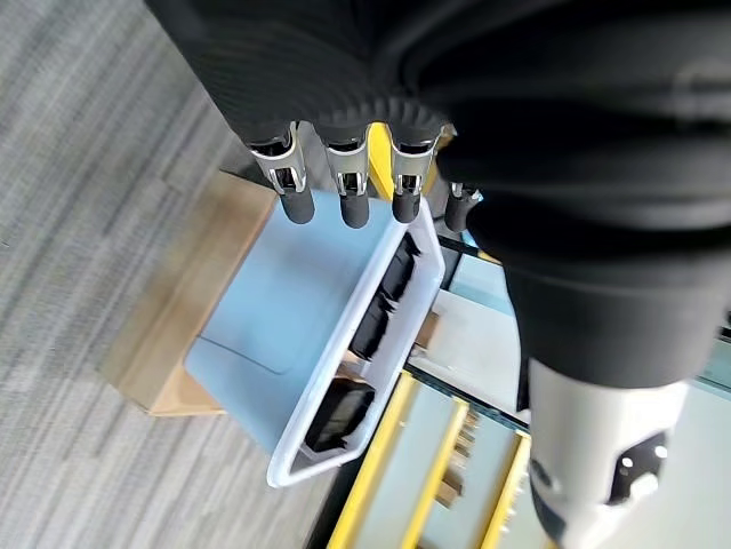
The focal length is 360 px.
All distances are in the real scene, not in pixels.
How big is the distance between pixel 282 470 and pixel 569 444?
427mm

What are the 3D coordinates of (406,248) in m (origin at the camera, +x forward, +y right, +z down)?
(0.671, 0.061, -0.087)

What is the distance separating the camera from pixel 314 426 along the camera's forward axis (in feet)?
1.777

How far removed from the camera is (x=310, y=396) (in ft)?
1.487

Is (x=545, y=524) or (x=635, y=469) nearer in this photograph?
(x=635, y=469)

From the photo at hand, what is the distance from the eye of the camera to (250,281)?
22.68 inches

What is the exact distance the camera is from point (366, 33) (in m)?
0.058

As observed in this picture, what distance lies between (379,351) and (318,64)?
66.9cm

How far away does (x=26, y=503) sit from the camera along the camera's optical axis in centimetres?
58.4

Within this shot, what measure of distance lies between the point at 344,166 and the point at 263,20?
83 millimetres

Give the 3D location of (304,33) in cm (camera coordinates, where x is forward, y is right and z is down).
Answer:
(6.1, -1.2, -4.5)

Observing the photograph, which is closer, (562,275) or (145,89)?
(562,275)

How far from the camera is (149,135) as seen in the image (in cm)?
56.7

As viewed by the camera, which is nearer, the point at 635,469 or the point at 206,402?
the point at 635,469

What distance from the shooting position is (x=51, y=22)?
0.429 meters

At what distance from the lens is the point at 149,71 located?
535 mm

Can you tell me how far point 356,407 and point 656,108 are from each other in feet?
2.128

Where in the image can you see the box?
(298, 310)
